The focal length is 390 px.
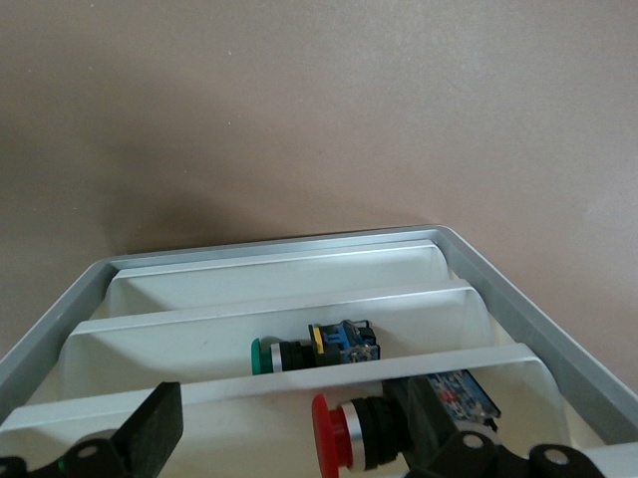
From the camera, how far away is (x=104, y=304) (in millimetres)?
274

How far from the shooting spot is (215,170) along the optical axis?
0.290 metres

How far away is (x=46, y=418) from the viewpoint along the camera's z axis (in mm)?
170

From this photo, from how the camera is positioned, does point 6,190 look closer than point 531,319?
No

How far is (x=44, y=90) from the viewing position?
25.6 centimetres

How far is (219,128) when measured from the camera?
27.7cm

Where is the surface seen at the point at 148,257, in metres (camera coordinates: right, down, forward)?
(-0.135, 0.011, 0.298)

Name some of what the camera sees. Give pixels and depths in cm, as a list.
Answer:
- red-capped button [345,432]: 16.4 cm
- drawer fronts [298,378]: 18.2 cm
- green-capped button [284,355]: 22.4 cm

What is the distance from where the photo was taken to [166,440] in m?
0.135

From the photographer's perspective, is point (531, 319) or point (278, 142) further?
point (278, 142)

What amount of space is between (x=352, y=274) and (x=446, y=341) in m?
0.087

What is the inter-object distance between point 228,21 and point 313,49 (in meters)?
0.057

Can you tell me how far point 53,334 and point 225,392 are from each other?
0.118 metres

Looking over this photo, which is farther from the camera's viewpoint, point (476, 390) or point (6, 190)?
point (6, 190)

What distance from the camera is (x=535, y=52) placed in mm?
273

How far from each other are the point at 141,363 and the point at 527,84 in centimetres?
32.9

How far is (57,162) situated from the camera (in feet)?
0.910

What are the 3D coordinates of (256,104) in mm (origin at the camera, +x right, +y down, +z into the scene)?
(-46, -99, 272)
